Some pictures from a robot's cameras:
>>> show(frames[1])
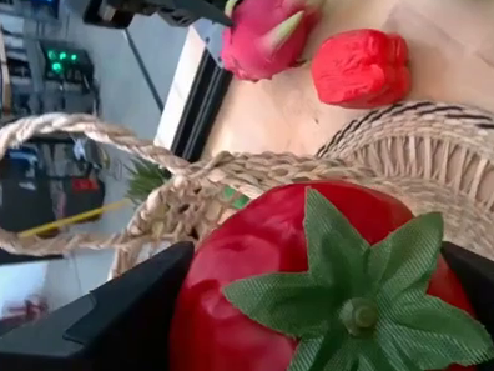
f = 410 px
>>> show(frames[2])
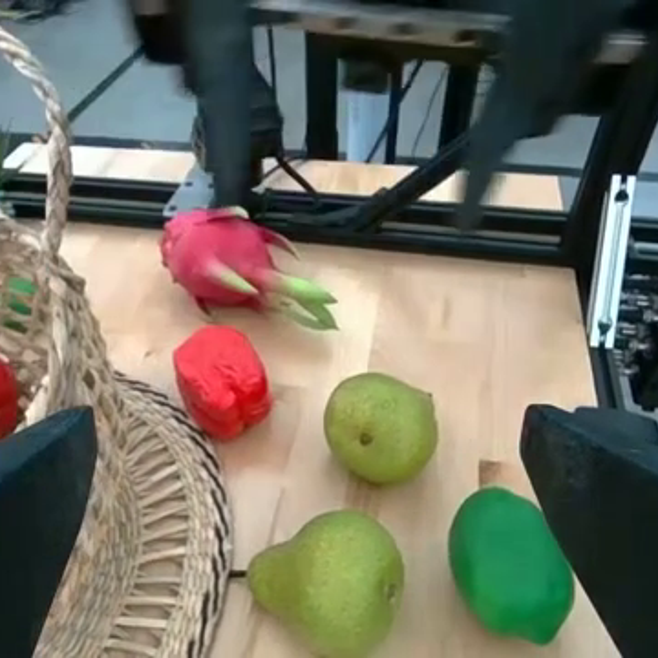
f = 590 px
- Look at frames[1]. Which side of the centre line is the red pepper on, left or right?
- right
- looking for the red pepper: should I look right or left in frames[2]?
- left
